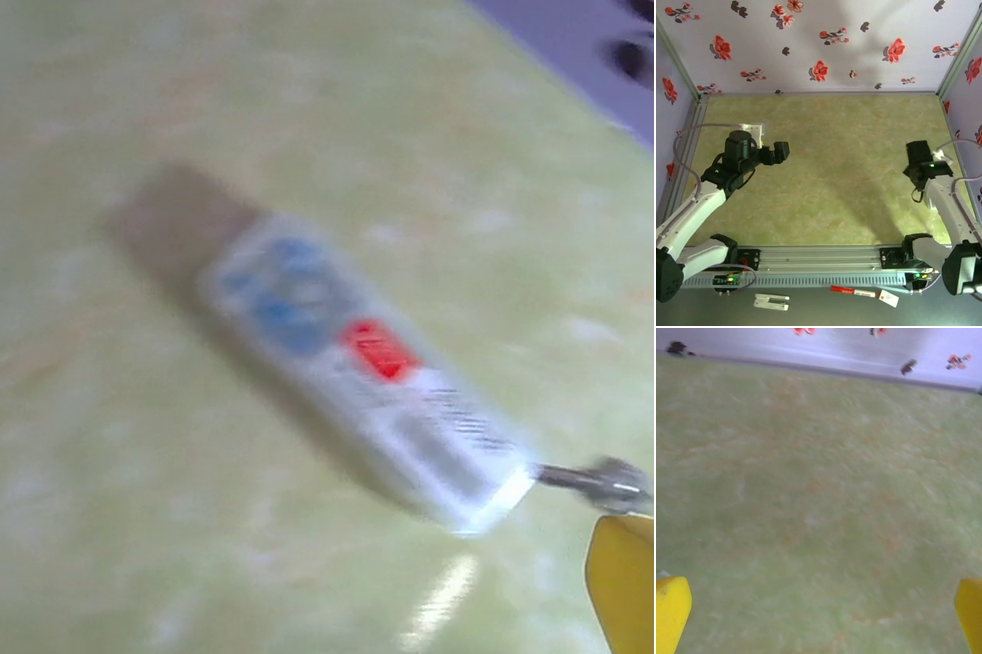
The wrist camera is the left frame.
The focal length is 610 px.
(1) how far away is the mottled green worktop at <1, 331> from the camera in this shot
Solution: around 207 millimetres
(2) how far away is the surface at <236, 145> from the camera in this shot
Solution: around 232 millimetres
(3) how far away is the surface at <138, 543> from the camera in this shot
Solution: around 204 millimetres
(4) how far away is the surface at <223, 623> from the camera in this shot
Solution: around 205 millimetres
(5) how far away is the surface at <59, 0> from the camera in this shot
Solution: around 230 millimetres
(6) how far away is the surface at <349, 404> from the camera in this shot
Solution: around 208 millimetres
